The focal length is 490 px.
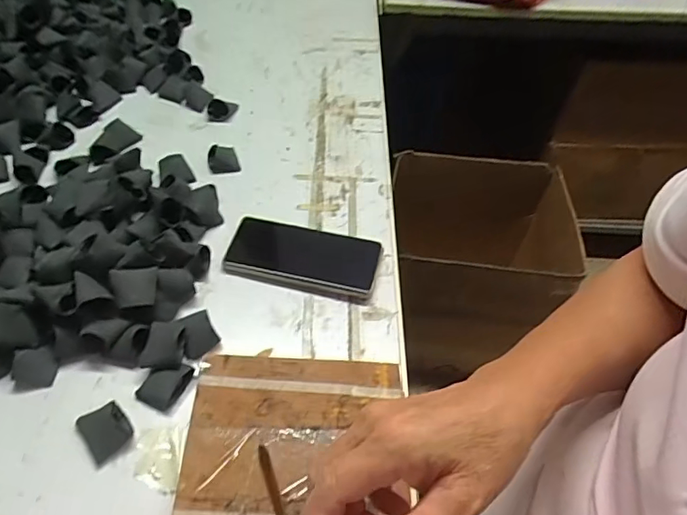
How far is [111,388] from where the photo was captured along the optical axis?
16.87 inches

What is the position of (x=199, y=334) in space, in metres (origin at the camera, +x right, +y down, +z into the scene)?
(-0.139, 0.075, 0.467)

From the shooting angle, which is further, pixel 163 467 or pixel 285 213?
pixel 285 213

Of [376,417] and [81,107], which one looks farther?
[81,107]

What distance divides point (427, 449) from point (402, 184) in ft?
3.231

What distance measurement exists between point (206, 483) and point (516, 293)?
0.816 m

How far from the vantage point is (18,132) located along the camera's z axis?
617mm

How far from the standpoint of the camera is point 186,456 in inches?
15.22

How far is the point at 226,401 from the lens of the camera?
0.416m

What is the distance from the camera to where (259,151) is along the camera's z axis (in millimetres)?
657

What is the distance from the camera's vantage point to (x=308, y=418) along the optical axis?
416 millimetres

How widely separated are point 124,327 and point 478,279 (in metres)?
0.740

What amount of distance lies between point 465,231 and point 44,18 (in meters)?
0.987

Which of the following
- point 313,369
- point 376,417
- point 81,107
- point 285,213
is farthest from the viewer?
point 81,107

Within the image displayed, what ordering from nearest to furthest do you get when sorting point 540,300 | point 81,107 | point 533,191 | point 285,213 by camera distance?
point 285,213, point 81,107, point 540,300, point 533,191

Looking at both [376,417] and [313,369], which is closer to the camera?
[376,417]

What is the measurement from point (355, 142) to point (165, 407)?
43.3cm

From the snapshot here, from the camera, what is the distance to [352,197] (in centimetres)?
61.4

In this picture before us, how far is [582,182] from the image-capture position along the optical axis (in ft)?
4.383

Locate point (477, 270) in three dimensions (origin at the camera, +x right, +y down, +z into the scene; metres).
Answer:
(0.261, 0.026, 0.996)

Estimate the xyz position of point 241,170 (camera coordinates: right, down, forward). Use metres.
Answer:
(-0.131, -0.112, 0.628)

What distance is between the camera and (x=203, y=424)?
403 mm

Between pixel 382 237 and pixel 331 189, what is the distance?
0.099 m
